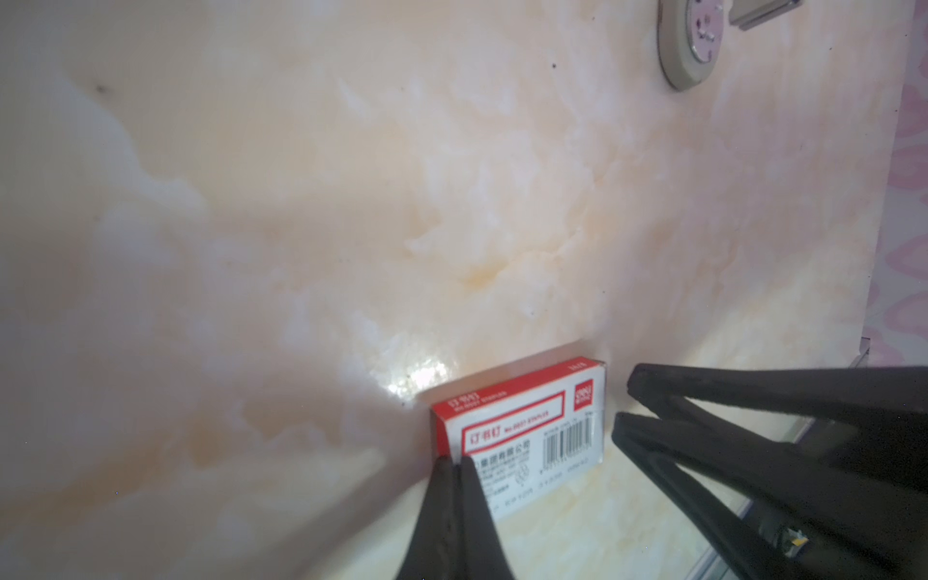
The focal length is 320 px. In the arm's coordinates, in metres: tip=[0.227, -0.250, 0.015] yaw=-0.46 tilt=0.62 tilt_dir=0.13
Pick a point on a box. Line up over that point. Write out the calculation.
Box: pixel (522, 421)
Spot straight below the gripper: (433, 458)
Offset right in the image ≈ 0.026 m
Offset up in the image ≈ 0.010 m
Image right, in the arm's axes = (cos(yaw), sin(yaw)) = (cos(-0.46), sin(-0.46)) = (0.896, -0.444)
Image up, in the arm's axes = (-sin(yaw), cos(yaw)) = (0.444, 0.896)
Move = offset right * image right + offset up * image up = 0.026 * (0.896, -0.444) + 0.010 * (0.444, 0.896) = (0.028, -0.003) m
Goal = tip + move = (0.227, -0.250) + (0.028, -0.003) = (0.255, -0.253) m
Length of the move = sqrt(0.028^2 + (-0.003)^2) = 0.028 m
Lined up to begin with (within 0.02 m)? 0.028 >= 0.02, so no
